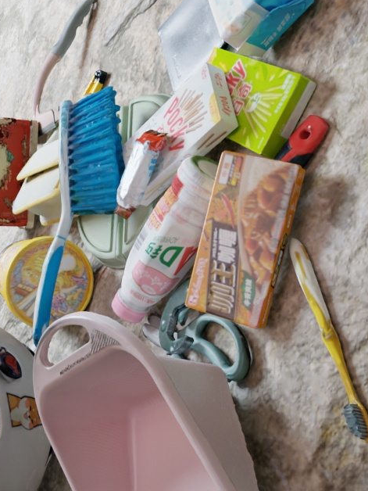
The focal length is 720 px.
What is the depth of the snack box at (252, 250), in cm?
66.8
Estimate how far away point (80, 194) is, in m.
0.827
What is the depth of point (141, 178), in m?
0.772
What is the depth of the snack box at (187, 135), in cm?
79.3
